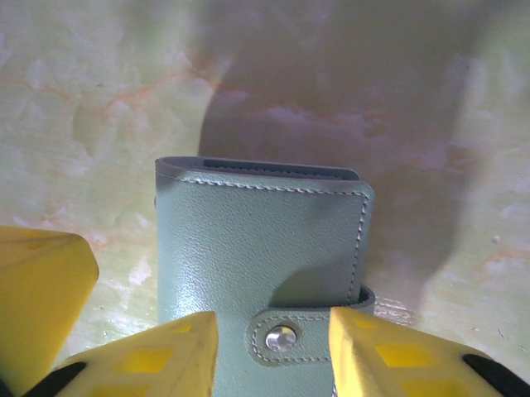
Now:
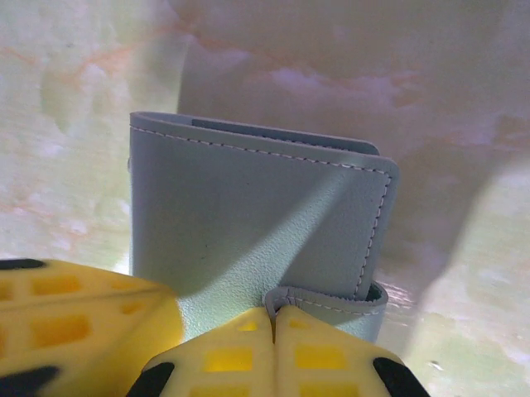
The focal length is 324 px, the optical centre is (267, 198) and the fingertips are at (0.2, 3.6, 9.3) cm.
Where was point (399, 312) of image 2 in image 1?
[383, 311]
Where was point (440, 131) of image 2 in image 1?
[404, 158]
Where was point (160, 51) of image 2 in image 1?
[176, 91]
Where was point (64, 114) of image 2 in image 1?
[92, 141]
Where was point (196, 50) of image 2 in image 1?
[206, 91]
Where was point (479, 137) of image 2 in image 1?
[434, 162]
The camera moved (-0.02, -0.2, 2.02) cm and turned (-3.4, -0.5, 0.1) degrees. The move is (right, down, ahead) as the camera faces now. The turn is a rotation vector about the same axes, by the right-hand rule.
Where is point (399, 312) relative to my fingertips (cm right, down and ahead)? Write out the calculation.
In image 1: (383, 311)
Lens distortion: small
Corrected for the turn = (383, 311) rotated by (3.4, 0.5, -0.1) degrees = (384, 290)
Disparity in y = 290 - 312 = -22 px
Pixels from centre = 290 - 198 = 92 px
Depth = (focal length · move down - pixels from centre · move ahead) / disparity = (324 · (-0.2) - 92 · 2.02) / (-22) = (-64.8 - 185.84) / (-22) = -250.64 / (-22) = 11.4 cm
Right of the camera = (x - centre x) · depth / focal length = (399 - 267) · 11.4 / 324 = 4.6 cm
Down from the camera = (y - centre y) · depth / focal length = (312 - 198) · 11.4 / 324 = 4.0 cm
Offset = (right, down, depth) - fingertips = (4.6, 4.0, 11.4) - (0.2, 3.6, 9.3) = (4.4, 0.4, 2.1) cm
Would the fingertips close on that exact spot? no
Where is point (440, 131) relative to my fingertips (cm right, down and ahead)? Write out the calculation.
In image 1: (404, 158)
Lens distortion: small
Corrected for the turn = (404, 158) rotated by (3.4, 0.5, -0.1) degrees = (409, 138)
Disparity in x = 409 - 440 = -31 px
Pixels from centre = 409 - 267 = 142 px
Depth = (focal length · move right - pixels from centre · move ahead) / disparity = (324 · (-0.02) - 142 · 2.02) / (-31) = (-6.48 - 286.84) / (-31) = -293.32 / (-31) = 9.5 cm
Right of the camera = (x - centre x) · depth / focal length = (440 - 267) · 9.5 / 324 = 5.1 cm
Down from the camera = (y - centre y) · depth / focal length = (131 - 198) · 9.5 / 324 = -2.0 cm
Offset = (right, down, depth) - fingertips = (5.1, -2.0, 9.5) - (0.2, 3.6, 9.3) = (4.9, -5.6, 0.2) cm
Would the fingertips close on that exact spot? no
